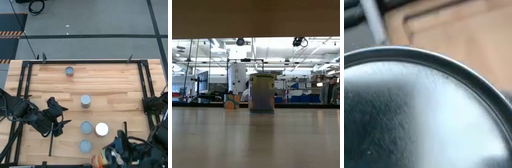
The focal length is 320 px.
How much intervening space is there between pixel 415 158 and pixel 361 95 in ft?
0.065

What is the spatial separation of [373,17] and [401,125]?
563 mm

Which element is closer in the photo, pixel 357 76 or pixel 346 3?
pixel 357 76

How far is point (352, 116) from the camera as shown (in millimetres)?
75

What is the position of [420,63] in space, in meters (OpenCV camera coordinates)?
(-0.002, -0.005, 0.084)

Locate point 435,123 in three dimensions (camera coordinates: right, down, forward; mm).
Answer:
(1, 10, 78)

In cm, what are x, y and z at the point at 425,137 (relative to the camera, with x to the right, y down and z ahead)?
(-0.1, 1.3, 7.6)

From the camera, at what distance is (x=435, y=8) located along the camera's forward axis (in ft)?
2.180

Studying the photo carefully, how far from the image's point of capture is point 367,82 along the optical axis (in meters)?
0.080

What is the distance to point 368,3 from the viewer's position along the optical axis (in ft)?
1.994

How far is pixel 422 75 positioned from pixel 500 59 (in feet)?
1.036

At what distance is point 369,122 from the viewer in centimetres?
7.6

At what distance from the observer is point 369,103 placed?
7.7cm

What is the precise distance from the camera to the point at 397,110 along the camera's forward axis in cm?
7.8

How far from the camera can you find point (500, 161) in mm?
78

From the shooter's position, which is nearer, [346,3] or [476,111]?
[476,111]

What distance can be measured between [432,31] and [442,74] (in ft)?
1.165

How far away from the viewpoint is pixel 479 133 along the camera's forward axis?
8.0cm
